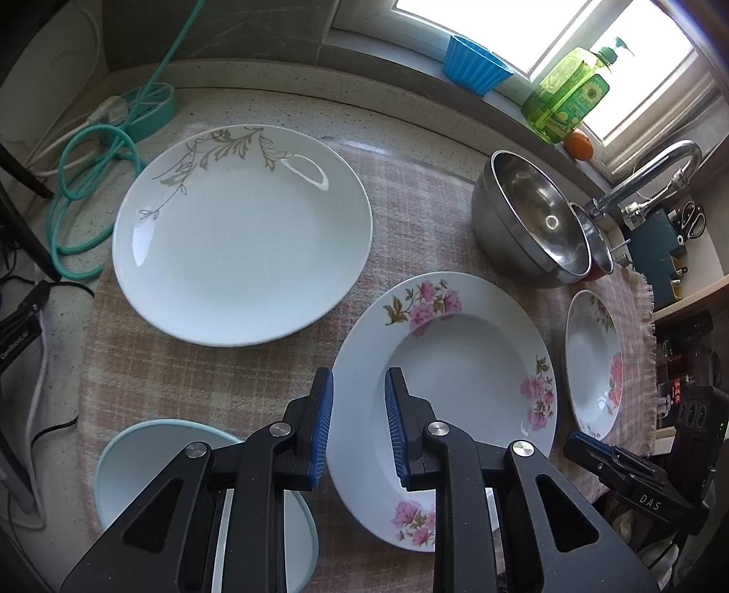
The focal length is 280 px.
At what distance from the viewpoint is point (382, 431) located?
15.8 centimetres

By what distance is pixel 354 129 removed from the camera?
31.0 cm

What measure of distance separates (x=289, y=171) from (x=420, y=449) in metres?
0.216

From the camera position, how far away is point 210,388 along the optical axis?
0.485 ft

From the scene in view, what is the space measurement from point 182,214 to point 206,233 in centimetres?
2.8

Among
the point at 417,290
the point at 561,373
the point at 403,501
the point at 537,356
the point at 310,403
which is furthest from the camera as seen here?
the point at 561,373

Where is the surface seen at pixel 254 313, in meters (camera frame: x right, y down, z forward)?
(-0.064, 0.006, 0.162)

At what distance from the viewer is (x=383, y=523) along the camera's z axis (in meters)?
0.125

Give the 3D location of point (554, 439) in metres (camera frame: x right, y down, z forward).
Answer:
(0.201, 0.141, 0.212)

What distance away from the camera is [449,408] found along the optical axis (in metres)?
0.185

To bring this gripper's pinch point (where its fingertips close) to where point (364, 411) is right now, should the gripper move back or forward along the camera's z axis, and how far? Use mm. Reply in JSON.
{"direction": "forward", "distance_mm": 19}

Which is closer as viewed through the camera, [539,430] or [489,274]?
[539,430]

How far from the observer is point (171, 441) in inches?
3.53

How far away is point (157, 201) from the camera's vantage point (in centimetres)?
15.8

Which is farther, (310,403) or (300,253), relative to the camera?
(300,253)

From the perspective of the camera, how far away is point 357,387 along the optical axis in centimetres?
15.2

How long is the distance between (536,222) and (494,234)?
0.291ft

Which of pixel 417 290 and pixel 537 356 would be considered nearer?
pixel 417 290

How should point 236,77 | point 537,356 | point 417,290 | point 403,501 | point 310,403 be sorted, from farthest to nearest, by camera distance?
1. point 236,77
2. point 537,356
3. point 417,290
4. point 403,501
5. point 310,403

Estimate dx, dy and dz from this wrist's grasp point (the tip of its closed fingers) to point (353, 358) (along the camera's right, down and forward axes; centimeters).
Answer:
(-0.3, -0.4, 2.5)

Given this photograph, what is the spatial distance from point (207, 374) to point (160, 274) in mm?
72

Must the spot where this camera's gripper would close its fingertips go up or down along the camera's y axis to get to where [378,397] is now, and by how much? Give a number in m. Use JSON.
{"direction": "down", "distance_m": 0.021}

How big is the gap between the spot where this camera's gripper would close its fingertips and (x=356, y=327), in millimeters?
37

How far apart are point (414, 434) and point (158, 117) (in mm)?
387

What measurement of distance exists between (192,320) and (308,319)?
2.70 inches

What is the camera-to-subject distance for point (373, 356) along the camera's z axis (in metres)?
0.161

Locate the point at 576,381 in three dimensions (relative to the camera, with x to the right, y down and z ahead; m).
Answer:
(0.255, 0.092, 0.248)
